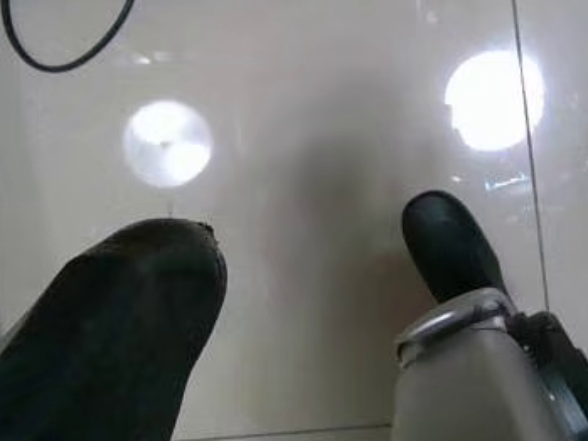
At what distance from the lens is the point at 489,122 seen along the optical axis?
626mm

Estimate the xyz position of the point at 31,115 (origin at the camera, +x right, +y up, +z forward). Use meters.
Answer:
(-0.260, 0.106, 0.715)

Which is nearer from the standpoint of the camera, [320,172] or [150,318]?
[150,318]

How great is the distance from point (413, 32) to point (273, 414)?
39.9cm

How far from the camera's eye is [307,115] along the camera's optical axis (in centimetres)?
65.7

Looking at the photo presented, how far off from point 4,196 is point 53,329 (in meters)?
0.713

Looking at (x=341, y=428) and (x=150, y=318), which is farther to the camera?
(x=341, y=428)

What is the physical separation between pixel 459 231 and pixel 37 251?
42.6 centimetres

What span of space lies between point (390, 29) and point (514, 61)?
0.122m

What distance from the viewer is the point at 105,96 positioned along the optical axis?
0.697 meters

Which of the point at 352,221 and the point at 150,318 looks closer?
the point at 150,318

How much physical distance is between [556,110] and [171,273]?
0.594 metres

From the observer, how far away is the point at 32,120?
2.346ft

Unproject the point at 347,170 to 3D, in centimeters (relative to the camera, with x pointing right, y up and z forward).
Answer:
(5.4, 4.8, 65.9)

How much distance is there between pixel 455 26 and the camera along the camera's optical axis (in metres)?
0.617

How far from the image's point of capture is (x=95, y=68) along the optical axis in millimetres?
694

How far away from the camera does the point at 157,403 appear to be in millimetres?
83

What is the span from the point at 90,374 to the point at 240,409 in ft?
2.167

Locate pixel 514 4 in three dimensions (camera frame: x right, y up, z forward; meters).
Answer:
(0.206, 0.201, 0.603)

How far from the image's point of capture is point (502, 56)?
0.614 m

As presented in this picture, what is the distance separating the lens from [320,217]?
0.670 metres
